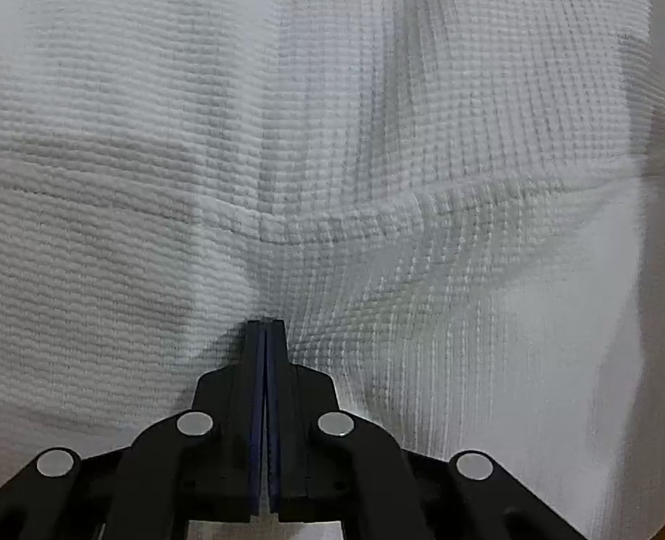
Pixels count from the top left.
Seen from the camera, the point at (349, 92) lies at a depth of 0.109 m.
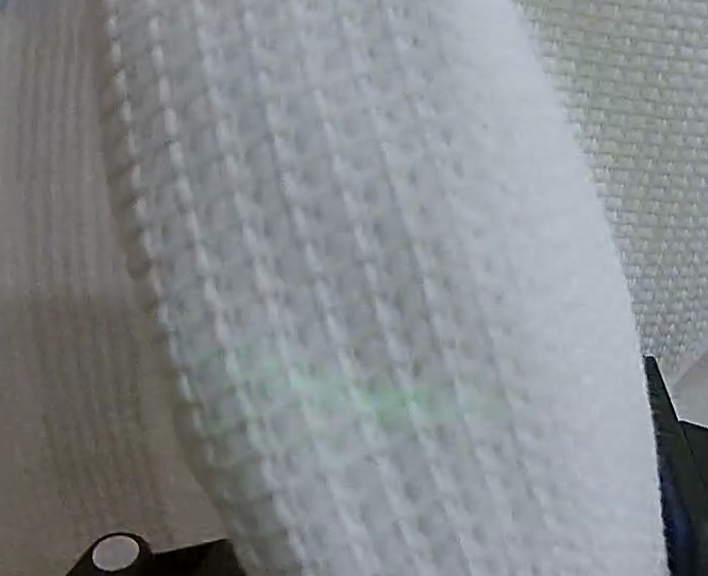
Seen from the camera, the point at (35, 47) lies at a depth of 0.302 m.
